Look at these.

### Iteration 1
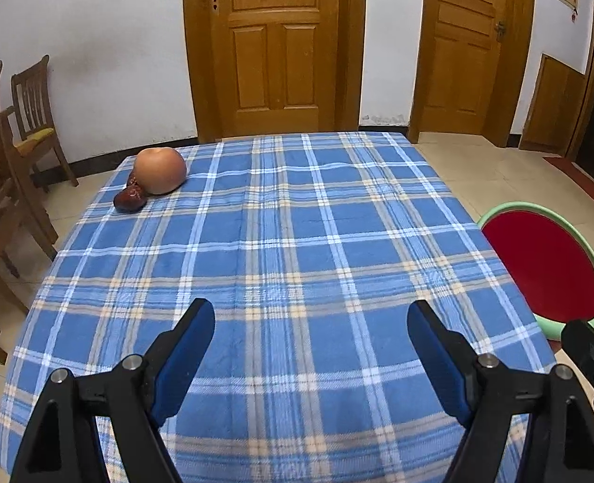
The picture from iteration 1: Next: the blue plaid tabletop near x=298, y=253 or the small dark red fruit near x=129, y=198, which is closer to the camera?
The blue plaid tabletop

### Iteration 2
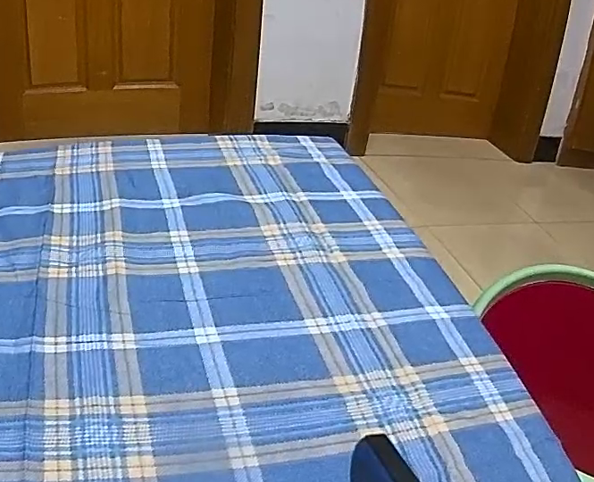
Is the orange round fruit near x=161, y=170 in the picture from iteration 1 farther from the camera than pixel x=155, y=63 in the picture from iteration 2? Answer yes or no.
No
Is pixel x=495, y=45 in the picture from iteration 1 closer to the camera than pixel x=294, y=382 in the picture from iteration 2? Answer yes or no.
No
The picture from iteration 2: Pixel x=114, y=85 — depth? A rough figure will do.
69 inches
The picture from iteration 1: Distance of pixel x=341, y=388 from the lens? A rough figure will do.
7 inches
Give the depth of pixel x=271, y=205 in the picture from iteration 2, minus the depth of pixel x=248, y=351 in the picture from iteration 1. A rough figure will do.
9 inches
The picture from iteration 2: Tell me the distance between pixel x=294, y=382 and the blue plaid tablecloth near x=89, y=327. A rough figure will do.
5 inches
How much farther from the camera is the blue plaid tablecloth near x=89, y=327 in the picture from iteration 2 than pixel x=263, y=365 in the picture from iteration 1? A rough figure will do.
3 inches
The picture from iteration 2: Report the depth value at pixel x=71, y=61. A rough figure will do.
65 inches
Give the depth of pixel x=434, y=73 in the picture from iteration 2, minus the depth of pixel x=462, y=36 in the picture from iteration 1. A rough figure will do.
31 inches
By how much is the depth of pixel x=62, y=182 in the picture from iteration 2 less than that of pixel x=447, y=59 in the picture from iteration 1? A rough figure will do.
43 inches
